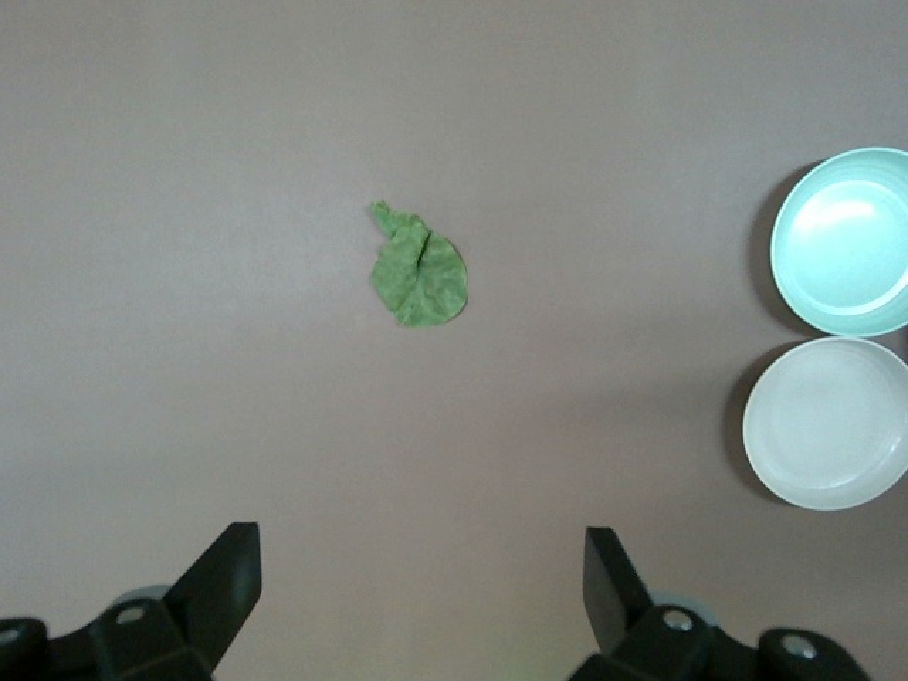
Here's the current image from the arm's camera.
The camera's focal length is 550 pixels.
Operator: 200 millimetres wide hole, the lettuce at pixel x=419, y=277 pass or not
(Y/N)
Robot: Y
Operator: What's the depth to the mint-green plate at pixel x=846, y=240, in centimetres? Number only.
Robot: 59.6
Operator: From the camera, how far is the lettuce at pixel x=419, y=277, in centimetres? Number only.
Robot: 61.7
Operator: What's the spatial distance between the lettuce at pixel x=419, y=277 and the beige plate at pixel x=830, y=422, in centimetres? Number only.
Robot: 49.7
